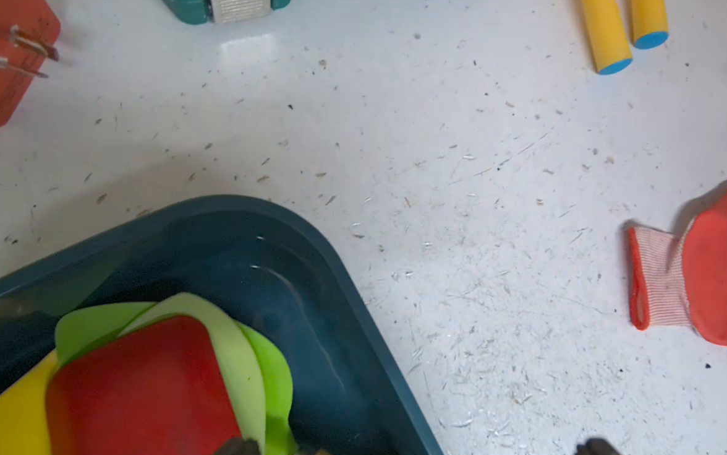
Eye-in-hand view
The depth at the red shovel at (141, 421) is 7 in.
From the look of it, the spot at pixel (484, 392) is 10 in from the camera.
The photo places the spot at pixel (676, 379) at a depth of 11 in.
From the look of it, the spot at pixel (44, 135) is 9 in from the camera.
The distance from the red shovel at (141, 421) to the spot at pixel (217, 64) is 7 in.
